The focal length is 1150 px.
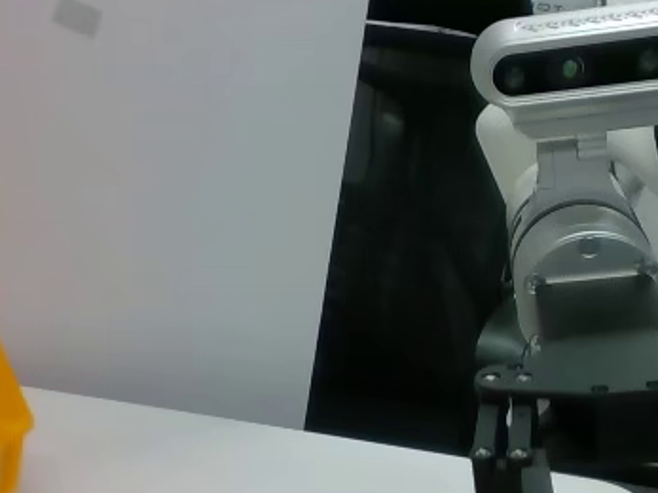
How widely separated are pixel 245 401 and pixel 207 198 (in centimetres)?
15.8

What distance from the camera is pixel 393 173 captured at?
1.878 meters

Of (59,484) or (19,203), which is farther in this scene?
(19,203)

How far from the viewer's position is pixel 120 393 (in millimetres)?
865

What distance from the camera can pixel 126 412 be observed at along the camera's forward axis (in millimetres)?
792

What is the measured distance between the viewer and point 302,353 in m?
0.872

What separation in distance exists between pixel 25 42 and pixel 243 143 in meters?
0.163

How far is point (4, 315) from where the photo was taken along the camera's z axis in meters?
0.850

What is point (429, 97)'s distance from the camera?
186.0 cm

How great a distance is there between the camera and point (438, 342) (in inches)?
71.50

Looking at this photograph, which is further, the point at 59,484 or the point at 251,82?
the point at 251,82

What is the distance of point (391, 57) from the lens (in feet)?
6.141

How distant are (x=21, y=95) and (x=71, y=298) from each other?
0.149 meters

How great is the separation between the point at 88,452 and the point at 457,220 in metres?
1.183

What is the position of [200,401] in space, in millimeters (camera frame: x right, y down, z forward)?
(-97, 117, 872)

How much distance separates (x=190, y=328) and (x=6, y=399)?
0.282 meters

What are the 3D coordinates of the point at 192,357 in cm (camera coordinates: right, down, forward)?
(-10.2, 8.3, 86.5)

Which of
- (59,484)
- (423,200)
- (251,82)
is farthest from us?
(423,200)

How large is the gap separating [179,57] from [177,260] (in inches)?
5.75

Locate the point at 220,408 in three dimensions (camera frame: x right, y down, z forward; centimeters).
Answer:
(-8.2, 12.3, 87.4)

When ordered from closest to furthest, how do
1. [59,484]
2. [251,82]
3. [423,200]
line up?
[59,484] → [251,82] → [423,200]

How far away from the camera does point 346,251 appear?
188.2cm

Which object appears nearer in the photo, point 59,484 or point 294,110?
point 59,484
